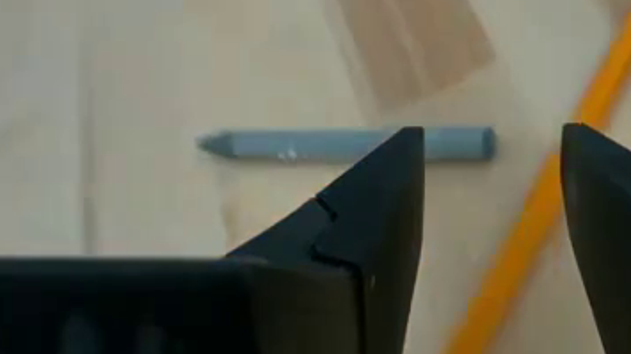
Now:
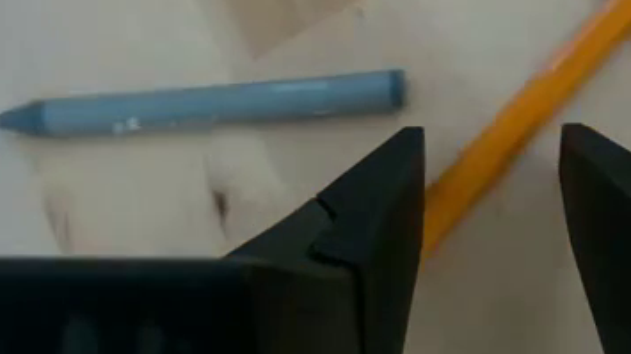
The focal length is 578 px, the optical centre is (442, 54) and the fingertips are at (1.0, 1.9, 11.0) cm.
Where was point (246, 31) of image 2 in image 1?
[379, 95]
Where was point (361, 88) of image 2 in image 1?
[461, 139]
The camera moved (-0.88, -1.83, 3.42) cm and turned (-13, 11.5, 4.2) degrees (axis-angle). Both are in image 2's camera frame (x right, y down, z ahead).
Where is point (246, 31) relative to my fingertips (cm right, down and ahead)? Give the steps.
Same point in image 1: (379, 95)
Lens distortion: small
Corrected for the turn = (379, 95) rotated by (13, -11.5, -4.2) degrees = (254, -29)
Disparity in y = -29 - 31 = -60 px
Pixels from centre = -29 - 54 = -83 px
Depth = (focal length * move down - pixels from centre * move ahead) / disparity = (578 * (-1.83) - (-83) * 3.42) / (-60) = (-1057.74 - (-283.86)) / (-60) = -773.88 / (-60) = 12.9 cm
Right of the camera = (x - centre x) * depth / focal length = (246 - 442) * 12.9 / 578 = -4.4 cm
Down from the camera = (y - centre y) * depth / focal length = (31 - 54) * 12.9 / 578 = -0.5 cm
Offset = (right, down, depth) - fingertips = (-4.4, -0.5, 12.9) - (1.0, 1.9, 11.0) = (-5.4, -2.4, 1.9) cm
Is that point where the fingertips would close? no
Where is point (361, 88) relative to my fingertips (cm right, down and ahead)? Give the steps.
Same point in image 1: (461, 139)
Lens distortion: small
Corrected for the turn = (461, 139) rotated by (13, -11.5, -4.2) degrees = (345, 10)
Disparity in y = 10 - 88 = -78 px
Pixels from centre = 10 - 54 = -44 px
Depth = (focal length * move down - pixels from centre * move ahead) / disparity = (578 * (-1.83) - (-44) * 3.42) / (-78) = (-1057.74 - (-150.48)) / (-78) = -907.26 / (-78) = 11.6 cm
Right of the camera = (x - centre x) * depth / focal length = (361 - 442) * 11.6 / 578 = -1.6 cm
Down from the camera = (y - centre y) * depth / focal length = (88 - 54) * 11.6 / 578 = 0.7 cm
Offset = (right, down, depth) - fingertips = (-1.6, 0.7, 11.6) - (1.0, 1.9, 11.0) = (-2.6, -1.2, 0.6) cm
Is that point where the fingertips would close? maybe
